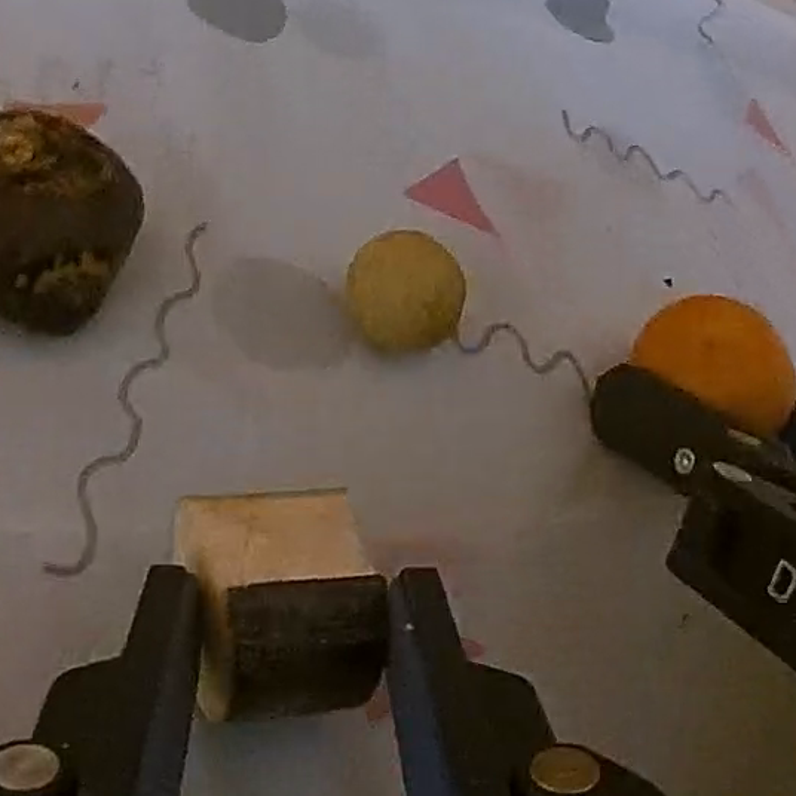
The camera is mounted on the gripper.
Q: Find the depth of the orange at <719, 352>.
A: 18.1 centimeters
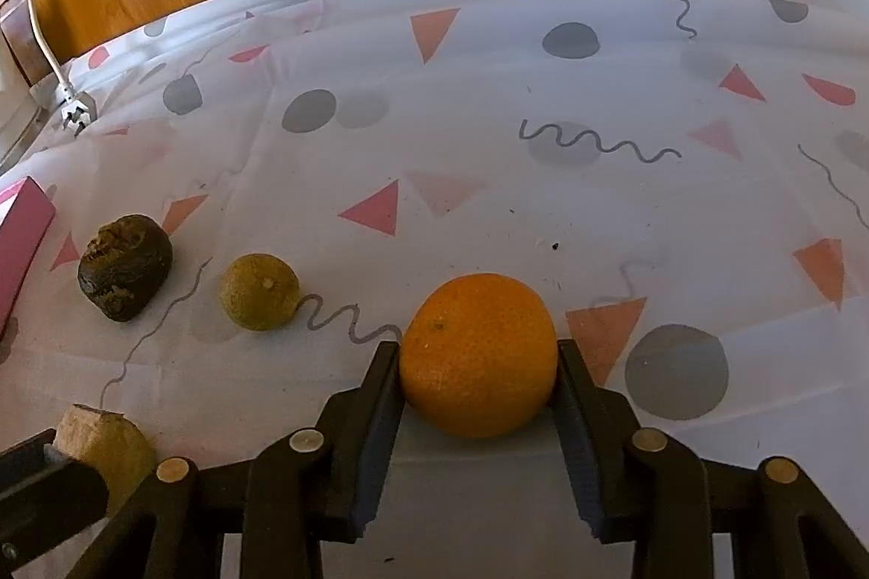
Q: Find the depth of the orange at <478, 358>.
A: 9.5 centimeters
